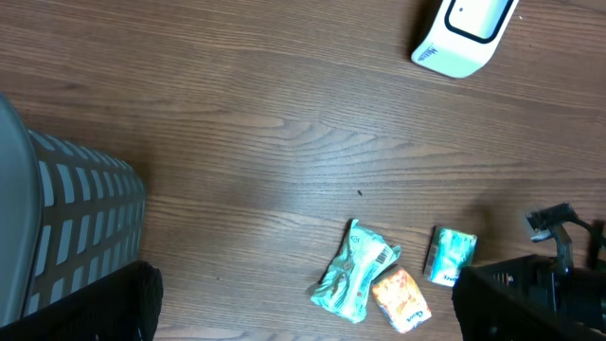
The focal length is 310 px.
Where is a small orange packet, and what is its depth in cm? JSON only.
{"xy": [396, 293], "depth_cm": 40.2}
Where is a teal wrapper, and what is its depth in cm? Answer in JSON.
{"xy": [366, 255], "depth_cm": 39.6}
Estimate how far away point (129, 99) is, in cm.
38.6
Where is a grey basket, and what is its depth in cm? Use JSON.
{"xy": [72, 228], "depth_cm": 19.2}
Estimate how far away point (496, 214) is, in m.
0.452
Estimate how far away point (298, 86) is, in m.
0.414
